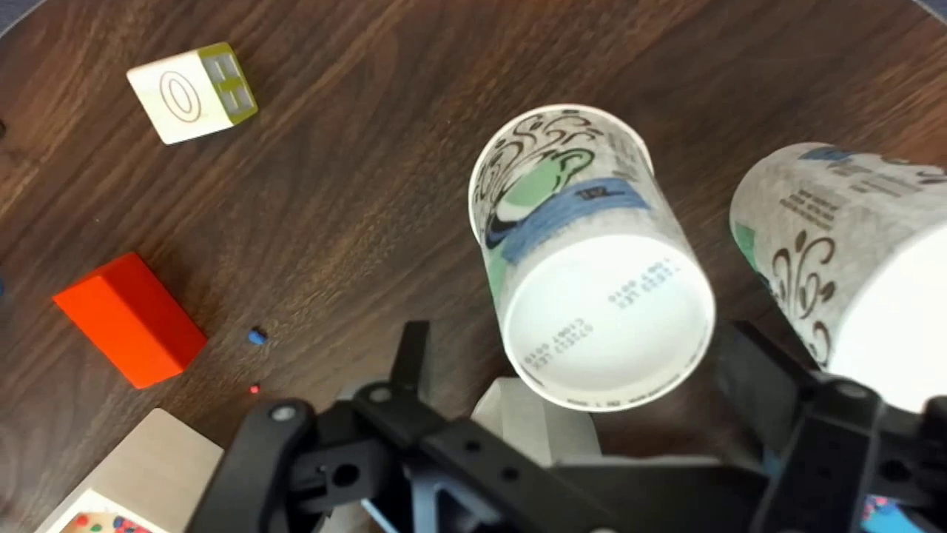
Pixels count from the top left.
> Okay, the red block at (120, 306) versus the small cube at (192, 89): which one's closer to the camera?
Of the two, the red block at (120, 306) and the small cube at (192, 89), the one nearest the camera is the small cube.
> how far away is the red block at (120, 306) from the small cube at (192, 89)
From the small cube at (192, 89) to the red block at (120, 306) it is 11 cm.
> From this photo, how wide is the top cup at (600, 287)?
The real width of the top cup at (600, 287) is roughly 6 cm.
> How much does the red block at (120, 306) measure along its longest side?
Based on the photo, the length of the red block at (120, 306) is estimated at 6 cm.
